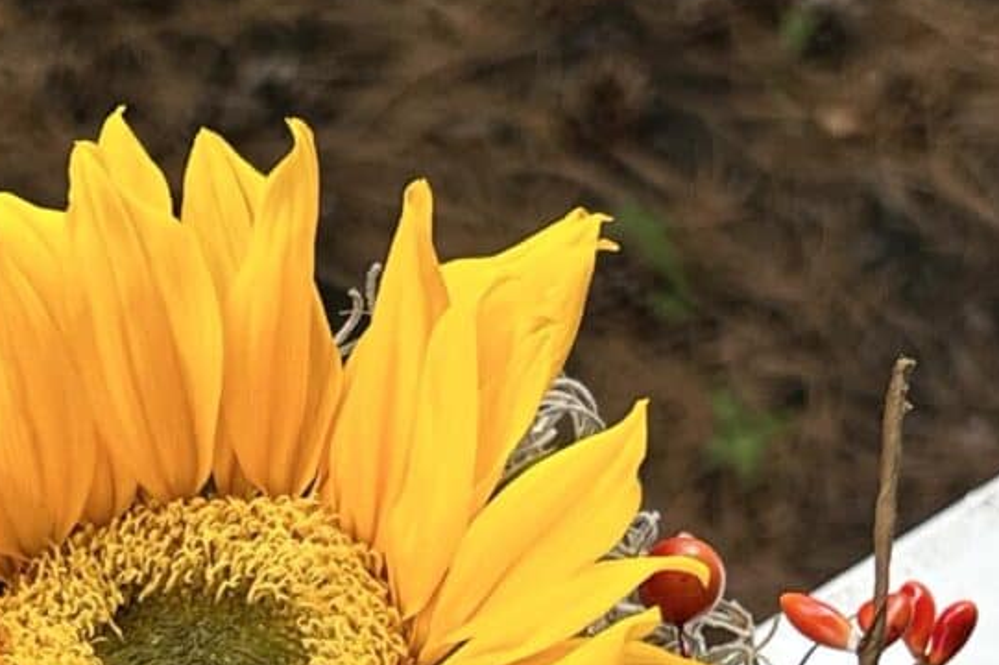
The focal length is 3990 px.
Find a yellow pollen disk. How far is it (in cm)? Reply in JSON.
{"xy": [196, 641], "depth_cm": 44.0}
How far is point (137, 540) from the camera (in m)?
0.450
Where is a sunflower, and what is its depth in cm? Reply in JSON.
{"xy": [167, 558], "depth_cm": 44.9}
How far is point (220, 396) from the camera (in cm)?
44.3
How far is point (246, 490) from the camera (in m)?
0.453
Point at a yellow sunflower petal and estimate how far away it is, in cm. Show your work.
Position in the image: (277, 338)
Edge pixels: (270, 490), (292, 119)
Span in pixels = √((292 - 270)² + (490 - 119)²) = 372 px
Real span ≈ 4.1 cm
Depth = focal length × real span / span in pixels = 3990 × 4.1 / 372 = 44.0 cm
